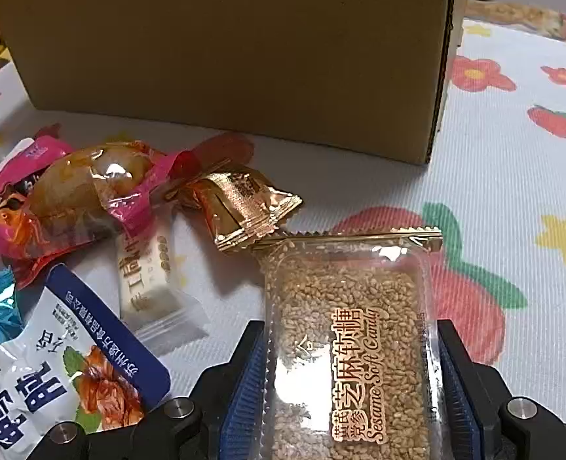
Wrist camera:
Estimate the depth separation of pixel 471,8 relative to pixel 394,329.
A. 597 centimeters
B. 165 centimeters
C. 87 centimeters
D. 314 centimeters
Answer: C.
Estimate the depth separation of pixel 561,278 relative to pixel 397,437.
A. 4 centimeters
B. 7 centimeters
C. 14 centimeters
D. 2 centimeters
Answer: A.
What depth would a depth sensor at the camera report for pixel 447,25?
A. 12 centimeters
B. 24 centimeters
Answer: A.
